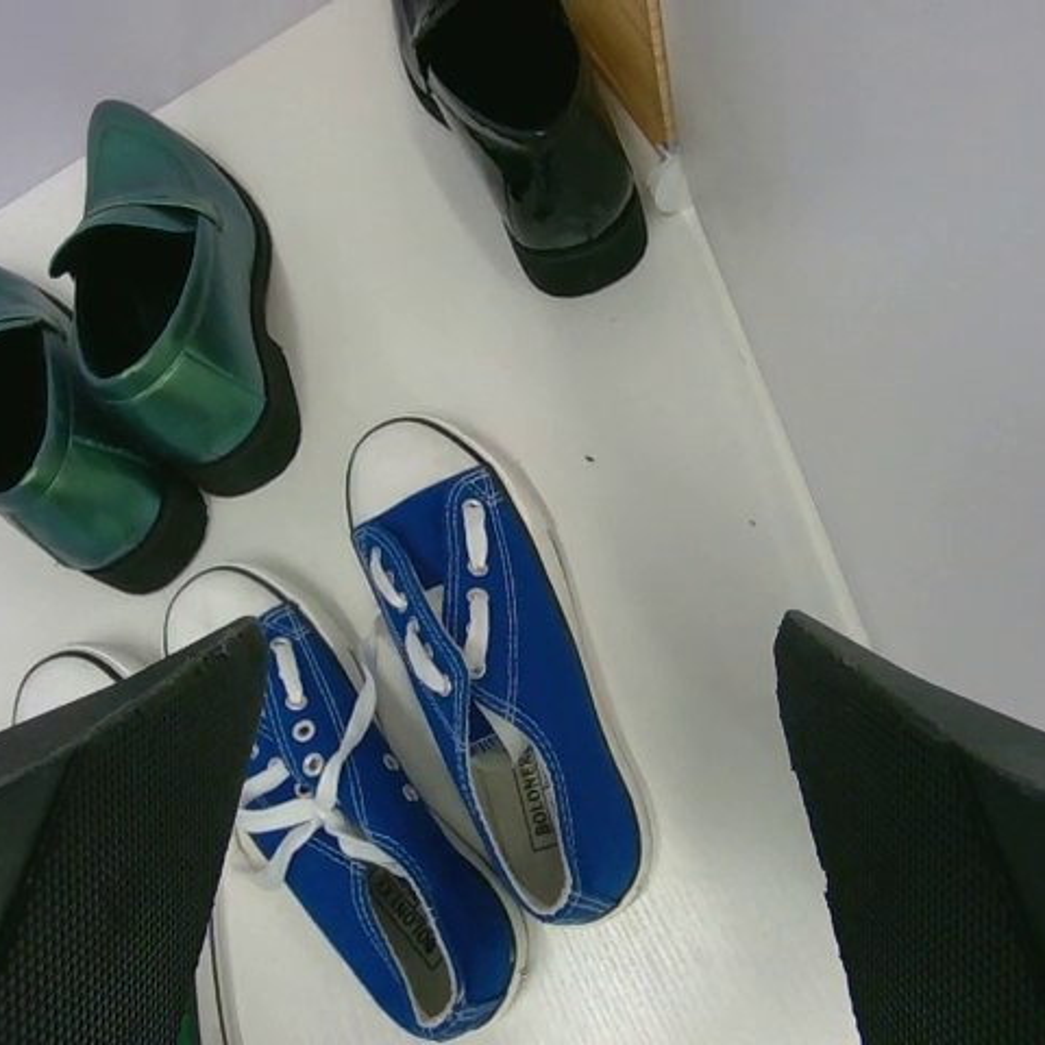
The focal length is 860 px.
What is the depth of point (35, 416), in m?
0.473
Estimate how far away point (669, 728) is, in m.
0.384
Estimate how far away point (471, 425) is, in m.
0.462
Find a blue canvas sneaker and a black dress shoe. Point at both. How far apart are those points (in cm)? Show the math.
Blue canvas sneaker: at (451, 532), depth ≈ 39.0 cm
Black dress shoe: at (495, 66), depth ≈ 43.8 cm
Difference in the image plane ≈ 24.2 cm
Depth difference = 43.8 - 39.0 = 4.8 cm
Straight-line distance = √(difference in the image plane² + depth difference²) = √(24.2² + 4.8²) = 24.7 cm
